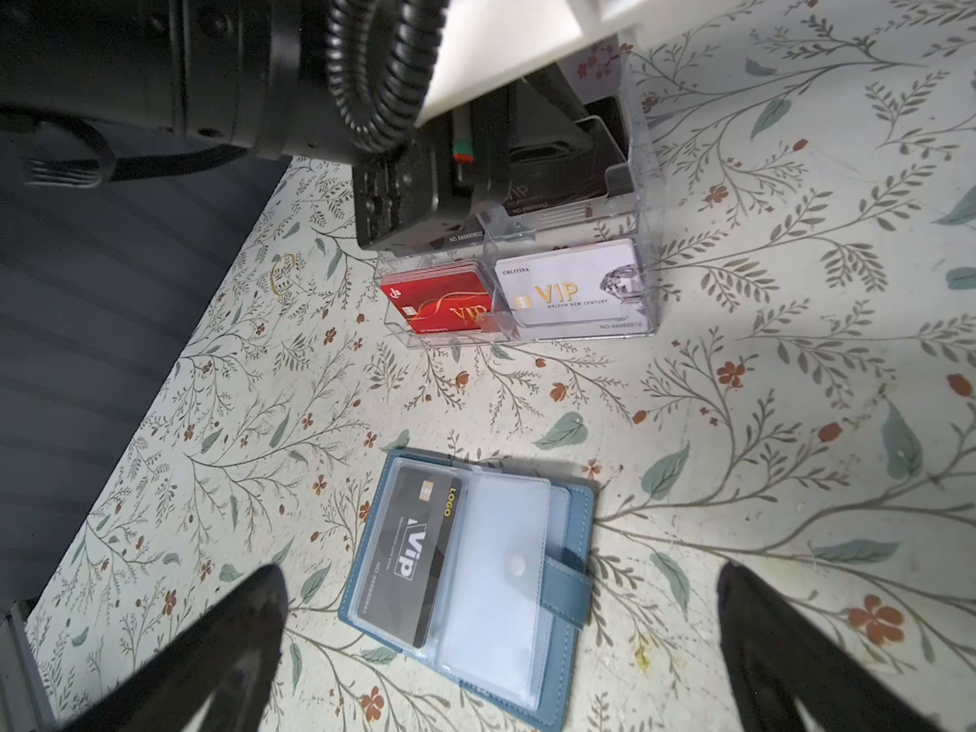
Turn the photo upside down with a half-turn. Is the black credit card at (x=409, y=554) then to the left or right of the white VIP card at (x=571, y=283)?
Answer: right
If the picture were rotated 90 degrees to the left, would the white VIP card at (x=571, y=283) sit above or below the black credit card at (x=409, y=554)?
Answer: above
